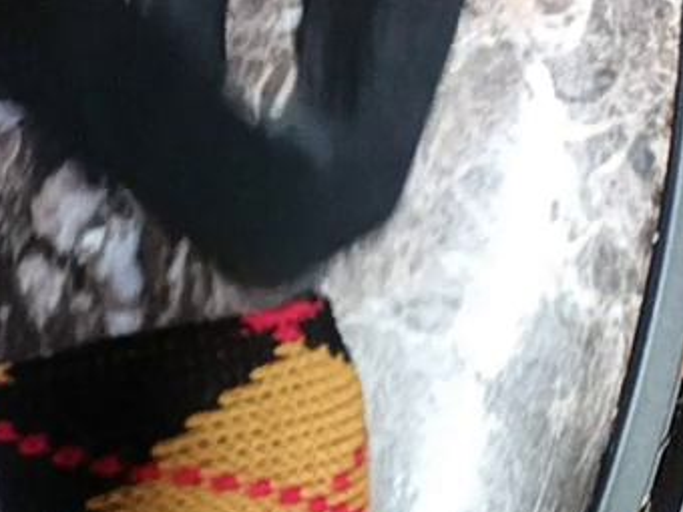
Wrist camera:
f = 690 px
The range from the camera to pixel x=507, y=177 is 11.3 cm.
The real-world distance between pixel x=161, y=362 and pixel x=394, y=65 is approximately 3.4 cm.
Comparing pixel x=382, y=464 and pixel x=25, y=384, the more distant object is pixel x=382, y=464.
